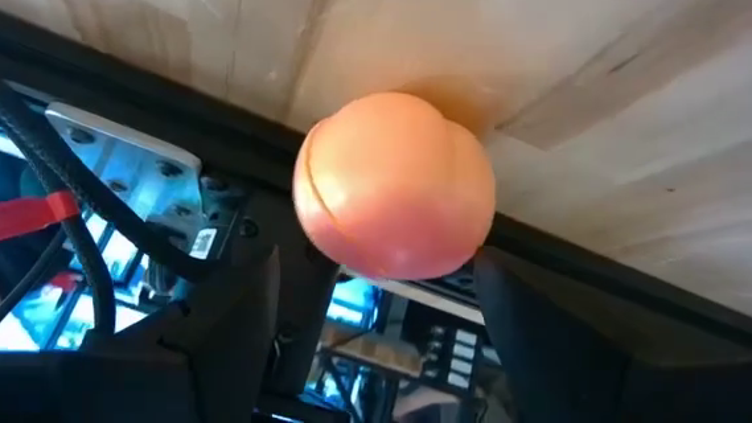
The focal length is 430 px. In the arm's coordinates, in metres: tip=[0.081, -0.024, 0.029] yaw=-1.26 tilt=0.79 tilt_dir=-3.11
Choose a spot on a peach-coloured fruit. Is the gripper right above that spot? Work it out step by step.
Peach-coloured fruit: pixel (395, 185)
Where the gripper would land: (414, 118)
Gap right in the picture ≈ -0.001 m
Gap up in the picture ≈ 0.022 m (as if seen from straight overhead; perspective puts the point's pixel below the landing spot)
Picture right, in the arm's axes = (cos(yaw), sin(yaw)) = (cos(-1.26), sin(-1.26)) = (0.306, -0.952)
Picture up, in the arm's axes = (-sin(yaw), cos(yaw)) = (0.952, 0.306)
Move = gap right × picture right + gap up × picture up = -0.001 × (0.306, -0.952) + 0.022 × (0.952, 0.306) = (0.021, 0.008) m
New position = tip + move = (0.081, -0.024) + (0.021, 0.008) = (0.102, -0.016) m
Distance to move = √(0.021² + 0.008²) = 0.022 m
Lined up (within 0.02 m)? 0.022 ≥ 0.02, so no
